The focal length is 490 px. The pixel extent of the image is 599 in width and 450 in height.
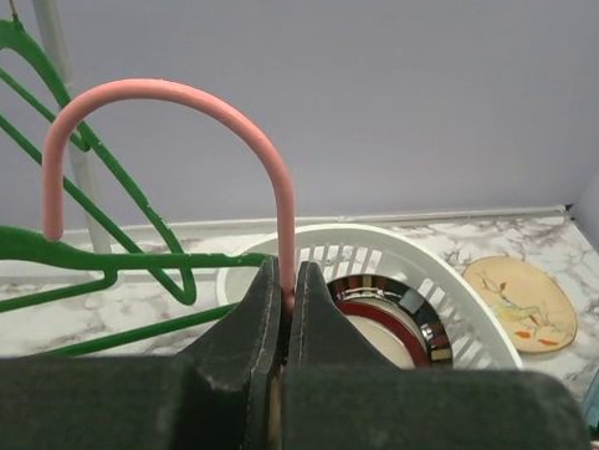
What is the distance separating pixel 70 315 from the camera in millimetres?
728

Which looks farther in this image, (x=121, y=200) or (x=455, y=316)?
(x=121, y=200)

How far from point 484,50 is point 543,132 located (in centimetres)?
25.3

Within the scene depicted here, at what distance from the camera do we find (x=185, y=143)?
76.7 centimetres

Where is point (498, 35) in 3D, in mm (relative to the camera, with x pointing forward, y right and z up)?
(726, 307, 291)

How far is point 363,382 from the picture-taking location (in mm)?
33

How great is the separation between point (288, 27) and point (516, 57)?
37.9cm

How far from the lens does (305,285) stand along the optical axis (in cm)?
12.0

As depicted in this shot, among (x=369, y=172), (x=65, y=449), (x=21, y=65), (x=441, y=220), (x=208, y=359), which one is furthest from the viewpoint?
(x=441, y=220)

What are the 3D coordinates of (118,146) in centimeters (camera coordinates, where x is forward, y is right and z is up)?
(74.7, -27.6, 12.1)

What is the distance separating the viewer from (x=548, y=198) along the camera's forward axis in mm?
1052

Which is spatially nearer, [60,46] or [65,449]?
[65,449]

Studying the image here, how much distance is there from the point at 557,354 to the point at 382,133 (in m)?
0.470

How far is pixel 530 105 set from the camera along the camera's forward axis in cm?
84.2

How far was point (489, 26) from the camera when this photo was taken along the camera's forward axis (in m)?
0.712

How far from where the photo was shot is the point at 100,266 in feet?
0.939

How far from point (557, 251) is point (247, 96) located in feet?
2.268
